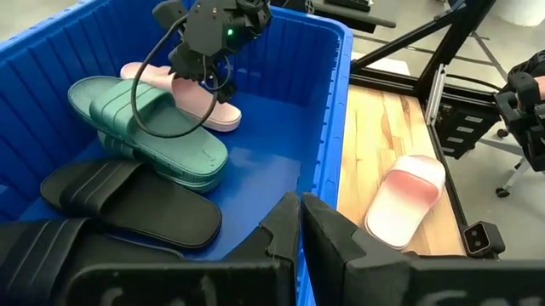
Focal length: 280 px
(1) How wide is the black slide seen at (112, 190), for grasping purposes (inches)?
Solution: Probably around 4.0 in.
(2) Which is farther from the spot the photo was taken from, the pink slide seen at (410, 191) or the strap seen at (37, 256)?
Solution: The pink slide sits farther back.
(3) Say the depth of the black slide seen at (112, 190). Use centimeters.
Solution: It's 37.0 cm away.
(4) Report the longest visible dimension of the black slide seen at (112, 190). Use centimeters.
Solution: My estimate is 27.4 cm.
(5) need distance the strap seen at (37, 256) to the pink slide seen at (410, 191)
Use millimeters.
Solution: ~546 mm
